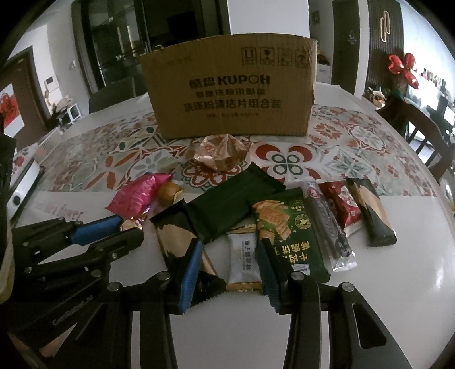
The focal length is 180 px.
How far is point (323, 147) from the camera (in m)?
0.222
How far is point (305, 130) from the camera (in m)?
0.228
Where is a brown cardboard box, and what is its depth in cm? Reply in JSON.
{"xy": [252, 83], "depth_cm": 18.4}
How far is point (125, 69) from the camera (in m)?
1.163
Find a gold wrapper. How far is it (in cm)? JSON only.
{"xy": [220, 151], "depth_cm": 18.5}
